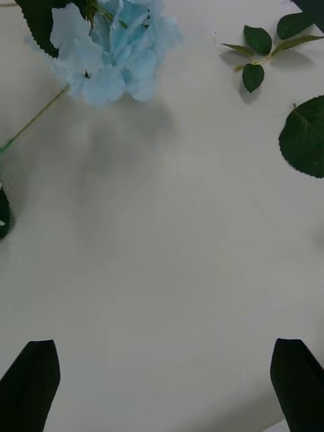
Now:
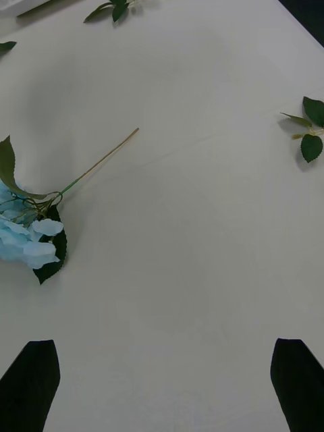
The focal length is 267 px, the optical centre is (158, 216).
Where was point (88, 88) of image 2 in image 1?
[16, 37]
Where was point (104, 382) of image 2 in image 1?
[65, 337]
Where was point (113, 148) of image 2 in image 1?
[51, 101]
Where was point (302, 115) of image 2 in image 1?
[243, 45]
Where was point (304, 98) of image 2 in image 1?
[245, 27]
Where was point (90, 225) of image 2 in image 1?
[34, 185]
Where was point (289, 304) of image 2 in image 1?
[240, 236]
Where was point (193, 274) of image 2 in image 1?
[144, 219]
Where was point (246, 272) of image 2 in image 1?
[197, 210]
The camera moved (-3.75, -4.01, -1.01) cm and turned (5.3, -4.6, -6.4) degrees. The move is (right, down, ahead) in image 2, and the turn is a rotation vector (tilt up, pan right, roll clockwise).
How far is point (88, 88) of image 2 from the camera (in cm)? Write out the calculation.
Match in image 1: (16, 37)
Lens distortion: too large to triangulate
Depth: about 49.8 cm
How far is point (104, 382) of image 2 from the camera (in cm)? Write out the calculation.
Match in image 1: (65, 337)
Lens distortion: small
With the camera's turn undone = (65, 337) rotated by (-5.3, 4.6, 6.4) degrees = (70, 354)
Disparity in x = 70 - 104 = -34 px
Pixels from centre = 70 - 158 = -88 px
Depth = (focal length * move right - pixels from centre * move ahead) / disparity = (267 * (-3.75) - (-88) * (-1.01)) / (-34) = (-1001.25 - 88.88) / (-34) = -1090.13 / (-34) = 32.1 cm
